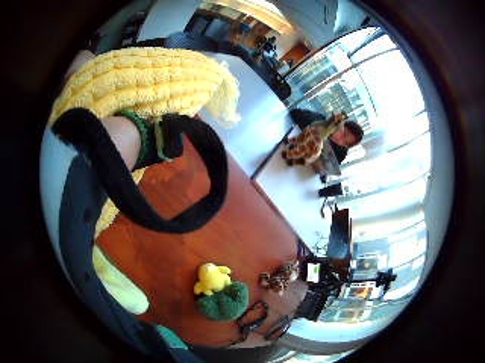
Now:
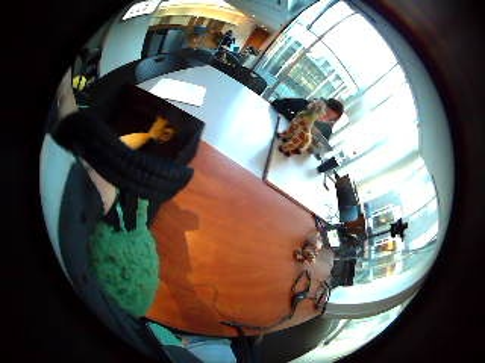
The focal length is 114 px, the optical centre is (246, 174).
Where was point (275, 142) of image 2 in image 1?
[279, 147]
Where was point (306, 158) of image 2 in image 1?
[310, 176]
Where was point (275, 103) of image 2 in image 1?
[293, 113]
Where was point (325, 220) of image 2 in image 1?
[310, 249]
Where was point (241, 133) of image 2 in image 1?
[245, 125]
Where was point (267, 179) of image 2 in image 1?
[257, 181]
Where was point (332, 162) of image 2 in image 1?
[336, 189]
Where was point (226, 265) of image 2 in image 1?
[168, 260]
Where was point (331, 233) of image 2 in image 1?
[312, 266]
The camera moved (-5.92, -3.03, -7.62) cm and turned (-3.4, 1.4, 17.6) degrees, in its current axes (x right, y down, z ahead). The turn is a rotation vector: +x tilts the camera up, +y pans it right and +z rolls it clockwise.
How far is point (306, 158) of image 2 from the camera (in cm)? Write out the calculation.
Match in image 1: (310, 176)
Lens distortion: too large to triangulate
Depth by eye ≈ 74.9 cm
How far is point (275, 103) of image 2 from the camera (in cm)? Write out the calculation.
Match in image 1: (293, 113)
Lens distortion: too large to triangulate
Depth by eye ≈ 88.7 cm
